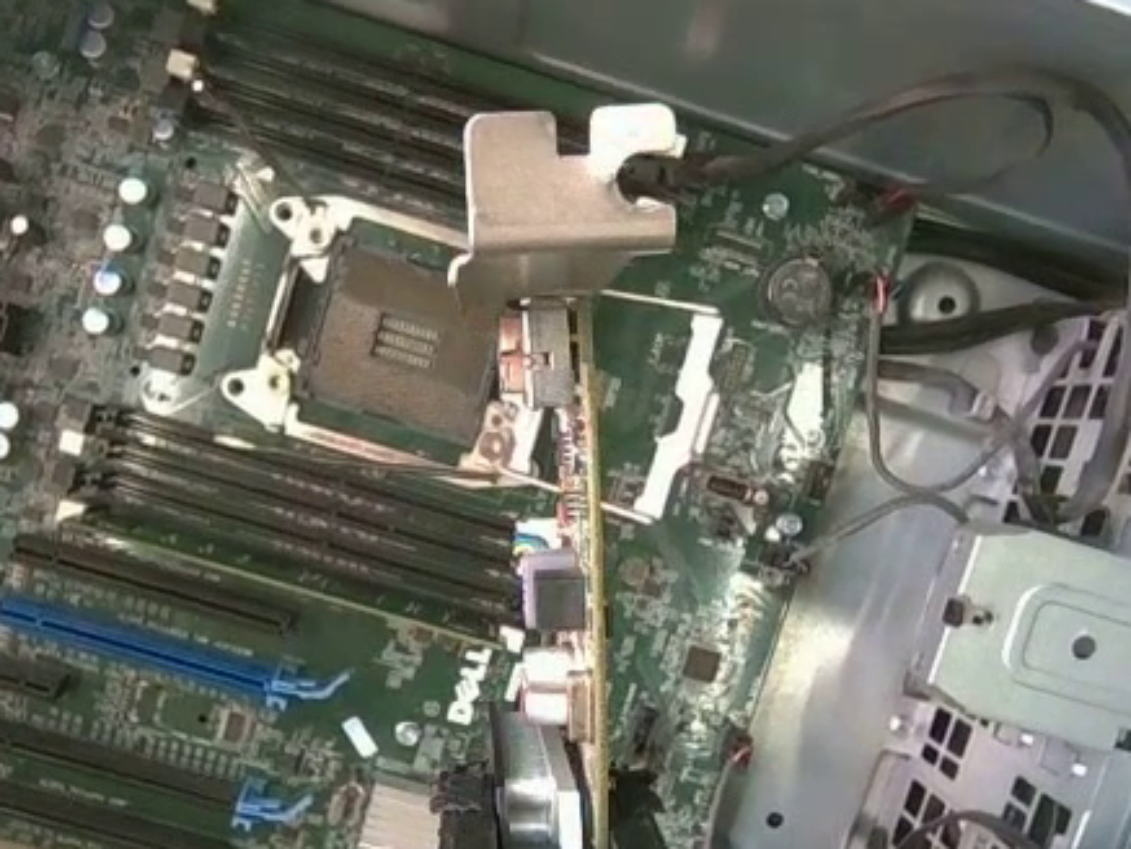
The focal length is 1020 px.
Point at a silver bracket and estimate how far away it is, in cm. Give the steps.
Pixel: (1062, 638)
Endpoints: (1068, 741), (1123, 557)
Apparent size = √((1123 − 1068)² + (741 − 557)²) = 192 px
Actual size ≈ 4.9 cm
Distance = focal length × actual size ÷ apparent size = 1020 × 4.9 ÷ 192 = 26.0 cm
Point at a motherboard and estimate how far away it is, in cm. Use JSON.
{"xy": [226, 570], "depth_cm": 32.3}
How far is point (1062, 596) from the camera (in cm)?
25.3
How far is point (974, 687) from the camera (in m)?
0.255
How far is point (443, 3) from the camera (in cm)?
29.4
